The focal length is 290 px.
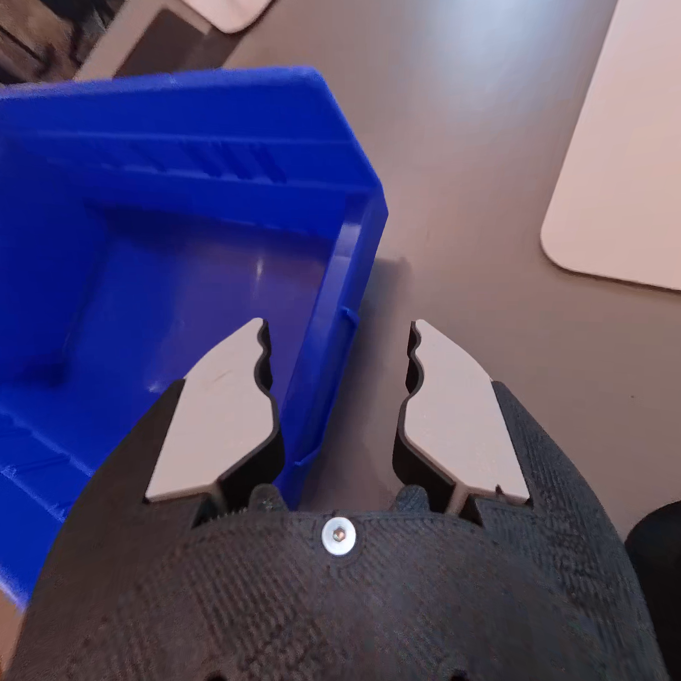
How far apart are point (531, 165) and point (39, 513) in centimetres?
32.4

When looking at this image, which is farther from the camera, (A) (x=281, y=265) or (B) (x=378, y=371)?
(A) (x=281, y=265)

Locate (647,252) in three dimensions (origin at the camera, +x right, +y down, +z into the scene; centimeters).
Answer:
(15.1, -4.3, 14.1)

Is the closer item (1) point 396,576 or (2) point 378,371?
(1) point 396,576

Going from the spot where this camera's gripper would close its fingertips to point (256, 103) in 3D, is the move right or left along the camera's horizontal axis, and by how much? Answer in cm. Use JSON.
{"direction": "left", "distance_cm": 3.3}

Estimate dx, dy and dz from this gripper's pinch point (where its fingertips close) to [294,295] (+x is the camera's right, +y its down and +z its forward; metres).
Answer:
(-0.032, -0.022, 0.057)

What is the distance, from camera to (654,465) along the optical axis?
5.15 inches

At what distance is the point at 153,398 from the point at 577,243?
30.5 cm

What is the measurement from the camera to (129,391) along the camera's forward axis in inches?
9.47

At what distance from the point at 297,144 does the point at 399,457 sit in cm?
13.4

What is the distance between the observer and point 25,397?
0.238 meters

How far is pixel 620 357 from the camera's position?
14.0 cm

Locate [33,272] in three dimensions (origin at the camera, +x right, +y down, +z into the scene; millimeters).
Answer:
(-260, -57, 242)

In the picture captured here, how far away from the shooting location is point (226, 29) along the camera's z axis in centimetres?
25.7

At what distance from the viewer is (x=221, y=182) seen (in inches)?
7.07

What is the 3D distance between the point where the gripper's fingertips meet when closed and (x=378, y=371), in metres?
0.050

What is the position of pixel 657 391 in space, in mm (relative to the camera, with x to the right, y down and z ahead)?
(148, 24, 134)

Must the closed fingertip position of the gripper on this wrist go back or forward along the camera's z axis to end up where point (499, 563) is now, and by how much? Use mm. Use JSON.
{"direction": "back", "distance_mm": 98}

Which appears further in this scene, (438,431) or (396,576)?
(438,431)

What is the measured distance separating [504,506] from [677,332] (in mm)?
151

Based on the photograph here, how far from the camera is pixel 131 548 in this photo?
0.051m

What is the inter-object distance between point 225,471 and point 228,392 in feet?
0.087

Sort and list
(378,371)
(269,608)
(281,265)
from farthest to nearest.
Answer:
(281,265) > (378,371) > (269,608)

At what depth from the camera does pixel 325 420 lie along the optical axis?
0.156 metres

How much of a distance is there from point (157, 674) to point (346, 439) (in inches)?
5.75

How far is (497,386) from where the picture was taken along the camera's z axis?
0.089 m

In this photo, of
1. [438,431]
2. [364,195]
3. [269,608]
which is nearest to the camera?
[269,608]
